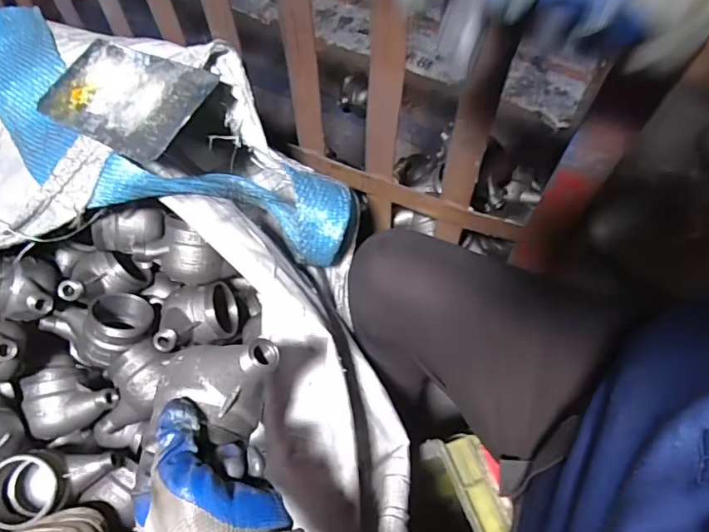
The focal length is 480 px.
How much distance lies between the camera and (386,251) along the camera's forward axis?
54.4cm

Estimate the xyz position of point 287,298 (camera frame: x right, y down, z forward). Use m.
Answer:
(-0.070, 0.035, 0.500)

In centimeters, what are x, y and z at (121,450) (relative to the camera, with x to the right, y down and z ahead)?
(-31.3, 24.9, 63.2)

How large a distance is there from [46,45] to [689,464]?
738 millimetres

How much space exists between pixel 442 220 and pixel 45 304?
0.52 metres

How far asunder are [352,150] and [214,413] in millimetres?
937

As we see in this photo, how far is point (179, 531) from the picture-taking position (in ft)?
0.83

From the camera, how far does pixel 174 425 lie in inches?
12.03

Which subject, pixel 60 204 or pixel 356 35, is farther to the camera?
pixel 356 35

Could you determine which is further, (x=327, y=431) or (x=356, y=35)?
(x=356, y=35)

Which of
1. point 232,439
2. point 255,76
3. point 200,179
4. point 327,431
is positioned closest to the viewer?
point 232,439

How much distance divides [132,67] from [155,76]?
0.04 m

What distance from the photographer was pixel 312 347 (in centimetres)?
50.3

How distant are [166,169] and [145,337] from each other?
0.21m

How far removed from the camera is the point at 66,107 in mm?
548

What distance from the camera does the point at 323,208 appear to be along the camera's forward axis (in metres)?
0.54

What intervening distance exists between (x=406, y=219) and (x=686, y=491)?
0.61m

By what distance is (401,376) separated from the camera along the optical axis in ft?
1.98

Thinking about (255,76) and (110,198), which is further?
(255,76)

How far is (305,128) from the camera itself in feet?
2.12

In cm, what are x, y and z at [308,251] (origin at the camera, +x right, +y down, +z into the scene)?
(-5.2, -1.5, 54.6)

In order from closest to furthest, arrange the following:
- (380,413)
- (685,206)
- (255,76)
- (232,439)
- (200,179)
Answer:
1. (232,439)
2. (380,413)
3. (200,179)
4. (685,206)
5. (255,76)

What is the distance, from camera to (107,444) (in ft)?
2.11
